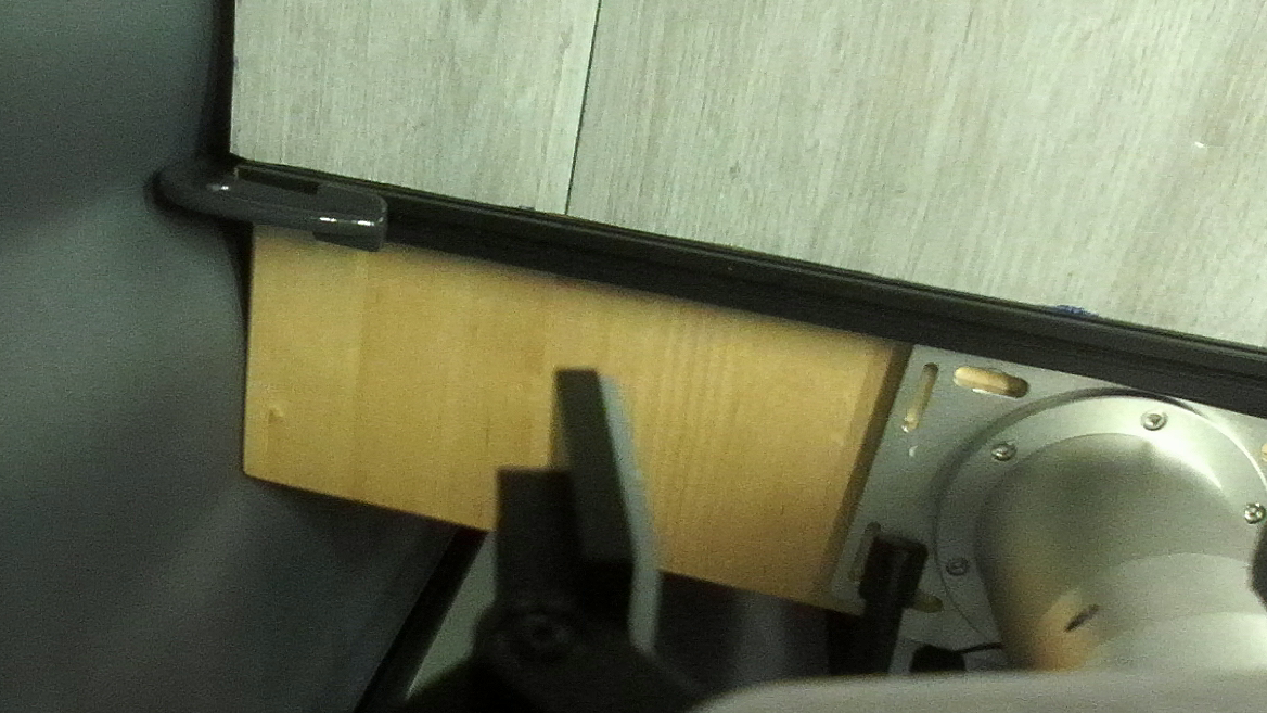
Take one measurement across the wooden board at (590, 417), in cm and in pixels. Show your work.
Real size ~ 29.0 cm
Edge pixels: (249, 345), (862, 475)
Size in pixels = sqrt((862 - 249)**2 + (475 - 345)**2) = 627 px
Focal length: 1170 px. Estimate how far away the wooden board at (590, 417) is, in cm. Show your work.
Depth = focal length * real size / size in pixels = 1170 * 29.0 / 627 = 54.1 cm
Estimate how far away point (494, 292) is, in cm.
52.5
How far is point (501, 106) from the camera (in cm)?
49.5
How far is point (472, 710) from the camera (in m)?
0.104
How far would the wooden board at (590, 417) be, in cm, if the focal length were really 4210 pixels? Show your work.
Depth = focal length * real size / size in pixels = 4210 * 29.0 / 627 = 194.7 cm
